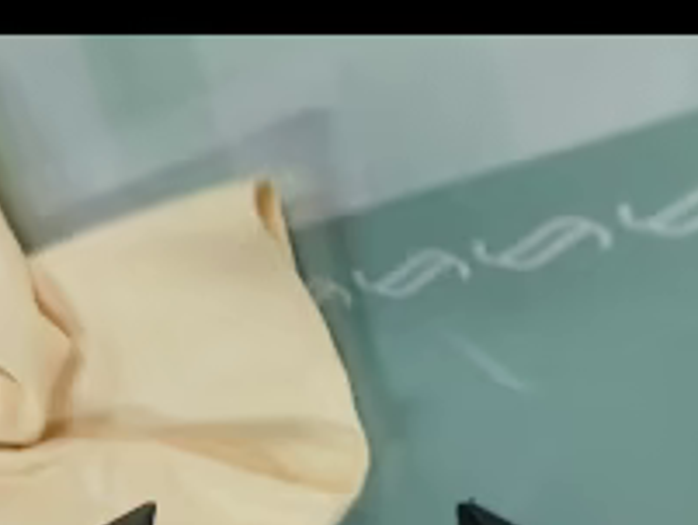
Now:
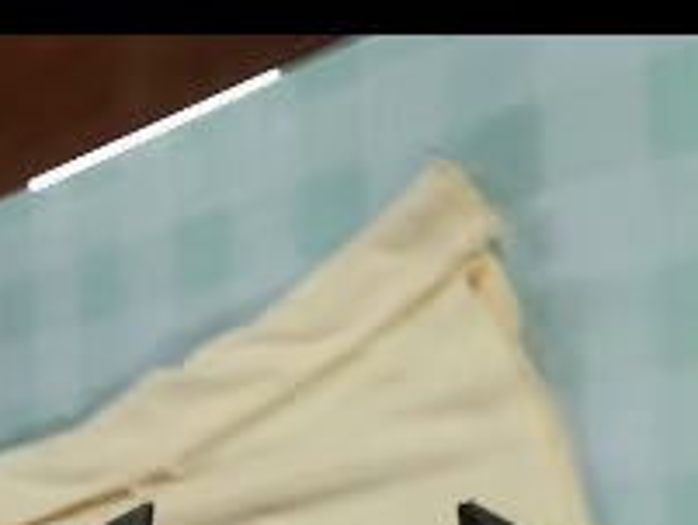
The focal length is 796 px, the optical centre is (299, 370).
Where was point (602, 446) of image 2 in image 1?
out of view
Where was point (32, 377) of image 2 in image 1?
out of view
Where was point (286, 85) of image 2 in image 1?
out of view
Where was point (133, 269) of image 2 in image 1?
out of view
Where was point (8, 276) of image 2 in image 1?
out of view
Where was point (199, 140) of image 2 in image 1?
out of view
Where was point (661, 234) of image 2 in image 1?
out of view
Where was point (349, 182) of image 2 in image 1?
out of view
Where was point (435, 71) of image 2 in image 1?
out of view
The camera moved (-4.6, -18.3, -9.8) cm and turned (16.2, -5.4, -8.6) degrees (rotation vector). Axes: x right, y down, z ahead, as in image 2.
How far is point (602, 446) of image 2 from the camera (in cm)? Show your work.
Same point in image 1: out of view, so can't triangulate
Estimated depth ≈ 30.5 cm
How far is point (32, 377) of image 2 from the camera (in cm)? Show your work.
Same point in image 1: out of view, so can't triangulate
Estimated depth ≈ 49.6 cm
